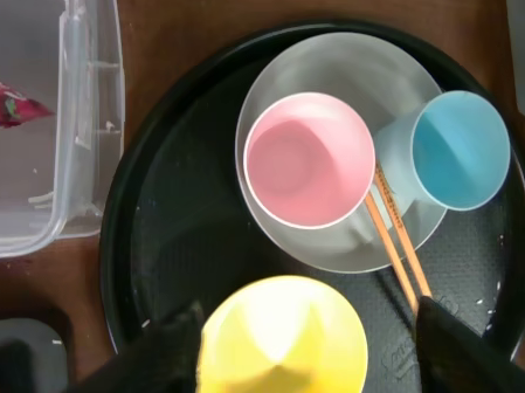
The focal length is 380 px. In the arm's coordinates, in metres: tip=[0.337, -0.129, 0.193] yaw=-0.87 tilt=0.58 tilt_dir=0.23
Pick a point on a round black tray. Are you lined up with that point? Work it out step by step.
Round black tray: pixel (186, 247)
Going straight down, the gripper lands at: (234, 239)
Error right in the picture ≈ -0.034 m
Error up in the picture ≈ -0.005 m
Picture right, in the arm's axes = (cos(yaw), sin(yaw)) = (cos(-0.87), sin(-0.87)) = (0.645, -0.764)
Picture up, in the arm's axes = (-sin(yaw), cos(yaw)) = (0.764, 0.645)
Move = error right · picture right + error up · picture up = -0.034 · (0.645, -0.764) + (-0.005) · (0.764, 0.645) = (-0.026, 0.023) m
Target = tip + move = (0.337, -0.129) + (-0.026, 0.023) = (0.311, -0.106) m
Distance to move = √((-0.026)² + 0.023²) = 0.035 m
Lined up (within 0.02 m)? 0.035 ≥ 0.02, so no
